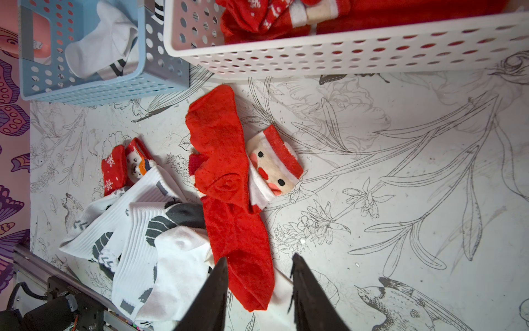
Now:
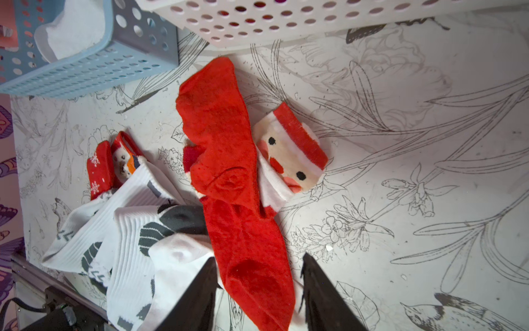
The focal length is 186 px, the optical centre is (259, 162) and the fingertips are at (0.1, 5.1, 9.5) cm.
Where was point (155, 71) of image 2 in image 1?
[169, 91]
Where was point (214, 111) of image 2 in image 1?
[217, 128]
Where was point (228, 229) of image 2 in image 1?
[223, 224]
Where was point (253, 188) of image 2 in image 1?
[244, 191]
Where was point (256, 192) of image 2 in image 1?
[246, 194]
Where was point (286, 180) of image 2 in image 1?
[270, 185]
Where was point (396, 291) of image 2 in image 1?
[351, 276]
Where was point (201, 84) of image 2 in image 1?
[207, 105]
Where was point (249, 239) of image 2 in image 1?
[240, 232]
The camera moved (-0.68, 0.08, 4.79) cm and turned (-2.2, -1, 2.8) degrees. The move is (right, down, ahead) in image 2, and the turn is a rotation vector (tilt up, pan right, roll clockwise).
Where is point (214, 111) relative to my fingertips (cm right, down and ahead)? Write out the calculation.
In image 1: (217, 128)
Lens distortion: small, but non-square pixels can throw off triangulation
Depth by eye ≈ 18.5 cm
Right of the camera ≈ -4.4 cm
Down from the camera ≈ -4.7 cm
Offset = (right, down, depth) - fingertips = (-4.4, -4.7, 18.5) - (0.1, 5.1, 9.5) = (-4.5, -9.8, 9.0) cm
Between the fingers? no
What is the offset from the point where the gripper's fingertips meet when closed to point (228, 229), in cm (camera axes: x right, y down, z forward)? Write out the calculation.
In image 1: (223, 224)
Lens distortion: small, but non-square pixels can throw off triangulation
Depth by eye ≈ 21.1 cm
Right of the camera ≈ -3.5 cm
Down from the camera ≈ 7.1 cm
Offset = (right, down, depth) - fingertips = (-3.5, 7.1, 21.1) - (0.1, 5.1, 9.5) = (-3.6, 2.0, 11.6) cm
Between the fingers? no
